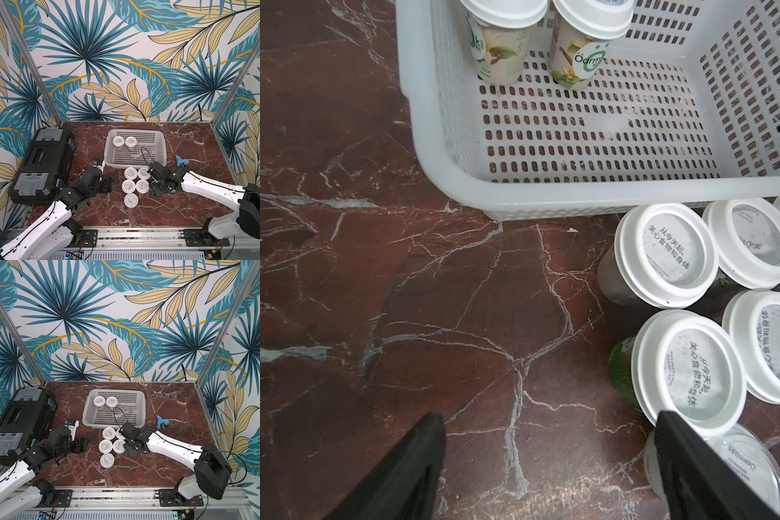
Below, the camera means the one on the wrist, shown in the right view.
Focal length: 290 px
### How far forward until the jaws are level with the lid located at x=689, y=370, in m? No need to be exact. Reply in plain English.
0.07m in the pointing direction.

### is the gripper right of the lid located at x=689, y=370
no

